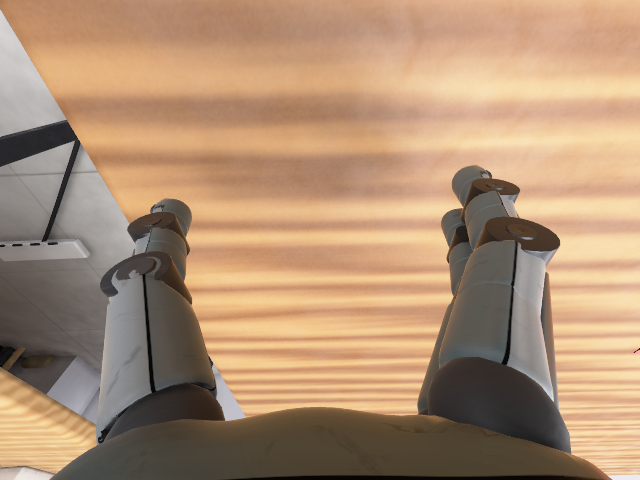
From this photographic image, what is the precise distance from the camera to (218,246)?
0.22m

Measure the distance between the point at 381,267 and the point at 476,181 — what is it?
14.5 cm

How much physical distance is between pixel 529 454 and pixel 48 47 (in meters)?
0.24

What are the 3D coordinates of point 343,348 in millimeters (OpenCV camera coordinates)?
(31, 142, 321)

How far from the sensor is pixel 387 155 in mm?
171

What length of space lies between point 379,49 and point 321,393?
0.45m

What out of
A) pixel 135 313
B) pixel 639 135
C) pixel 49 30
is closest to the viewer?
pixel 135 313

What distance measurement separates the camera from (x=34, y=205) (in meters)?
1.03

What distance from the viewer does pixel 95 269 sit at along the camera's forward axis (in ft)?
4.10

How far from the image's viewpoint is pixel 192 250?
0.22m

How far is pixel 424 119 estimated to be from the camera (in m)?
0.16

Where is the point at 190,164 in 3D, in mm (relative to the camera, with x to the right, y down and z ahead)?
(-91, -53, 172)

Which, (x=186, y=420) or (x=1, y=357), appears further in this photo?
(x=1, y=357)

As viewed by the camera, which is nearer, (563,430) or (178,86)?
(563,430)

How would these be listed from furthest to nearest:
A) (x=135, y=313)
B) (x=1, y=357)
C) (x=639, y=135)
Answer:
(x=1, y=357)
(x=639, y=135)
(x=135, y=313)

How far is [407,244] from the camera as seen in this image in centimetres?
21.9

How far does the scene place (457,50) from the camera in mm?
137

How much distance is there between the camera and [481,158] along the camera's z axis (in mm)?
174

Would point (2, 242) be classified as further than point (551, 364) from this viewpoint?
Yes

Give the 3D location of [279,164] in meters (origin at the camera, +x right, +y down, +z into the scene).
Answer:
(-0.029, -0.053, 0.174)

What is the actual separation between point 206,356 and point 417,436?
5.2cm

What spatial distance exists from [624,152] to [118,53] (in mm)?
330

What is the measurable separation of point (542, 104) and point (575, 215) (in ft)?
0.36
